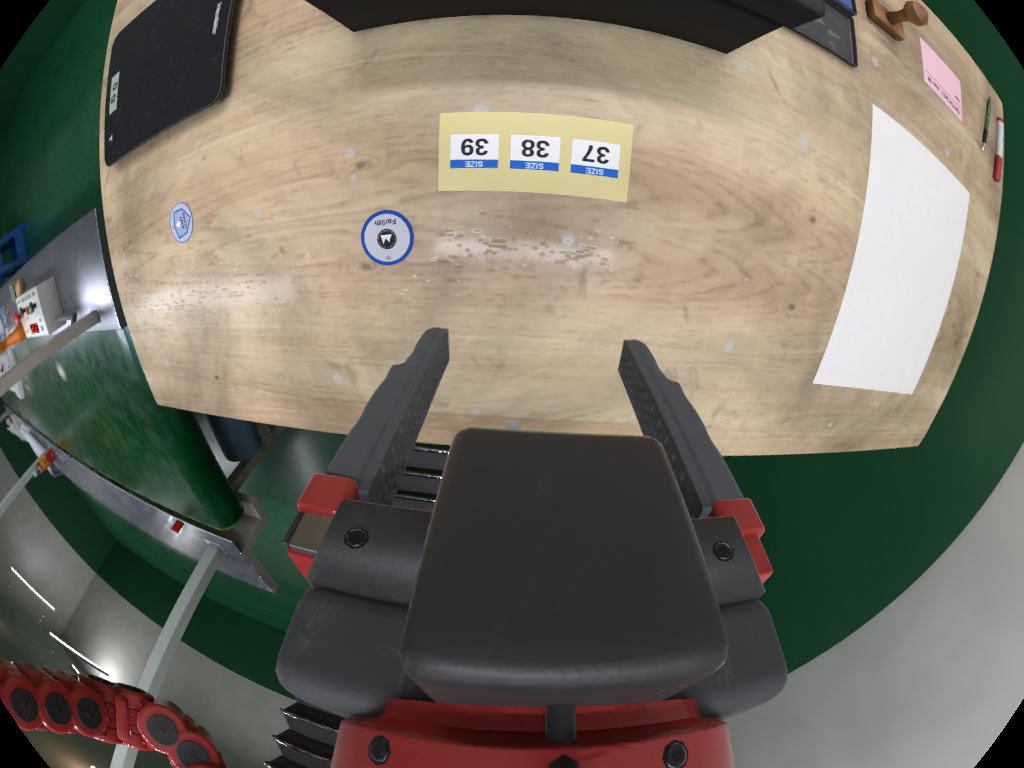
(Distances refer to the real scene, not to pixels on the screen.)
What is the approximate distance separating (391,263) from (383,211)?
0.049 meters

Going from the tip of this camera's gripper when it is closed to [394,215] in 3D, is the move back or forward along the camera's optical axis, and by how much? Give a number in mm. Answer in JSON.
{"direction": "forward", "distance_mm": 117}

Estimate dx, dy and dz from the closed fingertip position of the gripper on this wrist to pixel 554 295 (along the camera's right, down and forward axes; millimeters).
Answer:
(27, -64, 152)

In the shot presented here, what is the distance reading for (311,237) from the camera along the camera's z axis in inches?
11.60

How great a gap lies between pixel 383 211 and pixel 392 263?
50mm

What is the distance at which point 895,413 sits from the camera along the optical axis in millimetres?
364

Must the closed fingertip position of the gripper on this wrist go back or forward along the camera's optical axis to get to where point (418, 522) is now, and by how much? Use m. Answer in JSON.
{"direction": "back", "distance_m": 0.107}

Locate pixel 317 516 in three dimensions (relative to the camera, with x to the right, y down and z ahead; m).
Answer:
(-0.043, 0.029, 0.068)

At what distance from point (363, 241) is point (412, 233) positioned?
0.049 metres

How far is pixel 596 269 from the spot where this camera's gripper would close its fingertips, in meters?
0.173

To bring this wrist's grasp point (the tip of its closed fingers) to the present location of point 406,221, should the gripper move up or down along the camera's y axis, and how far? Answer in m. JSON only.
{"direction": "up", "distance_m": 0.127}

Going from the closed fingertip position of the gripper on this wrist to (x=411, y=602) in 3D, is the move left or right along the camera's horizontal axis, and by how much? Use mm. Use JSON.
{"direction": "left", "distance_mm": 21}

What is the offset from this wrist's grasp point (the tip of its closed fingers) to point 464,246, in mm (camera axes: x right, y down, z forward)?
(-53, -104, 132)

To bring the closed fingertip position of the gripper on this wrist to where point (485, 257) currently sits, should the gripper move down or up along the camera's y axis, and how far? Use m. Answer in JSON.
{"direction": "up", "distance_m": 0.095}

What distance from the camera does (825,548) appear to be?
0.734 metres

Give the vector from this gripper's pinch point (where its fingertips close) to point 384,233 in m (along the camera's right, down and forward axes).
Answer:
(-0.126, -0.119, 0.126)

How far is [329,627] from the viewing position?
4.0 cm

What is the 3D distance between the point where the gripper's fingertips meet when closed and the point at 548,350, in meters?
0.183

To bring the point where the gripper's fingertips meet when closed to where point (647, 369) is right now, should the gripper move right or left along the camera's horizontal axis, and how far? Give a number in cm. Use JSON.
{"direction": "right", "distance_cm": 4.3}

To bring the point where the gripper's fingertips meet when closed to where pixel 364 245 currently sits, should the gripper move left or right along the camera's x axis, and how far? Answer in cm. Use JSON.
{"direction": "left", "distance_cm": 14.7}
